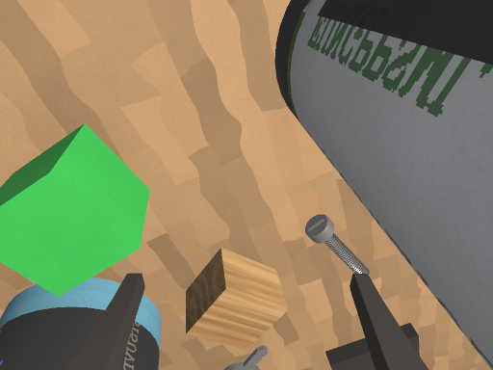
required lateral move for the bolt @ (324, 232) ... Right.
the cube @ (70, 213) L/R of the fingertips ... Left.
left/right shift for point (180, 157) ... Left by 1 inch.
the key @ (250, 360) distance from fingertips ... 4 inches.
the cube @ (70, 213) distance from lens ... 3 inches.
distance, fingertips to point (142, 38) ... 3 inches.
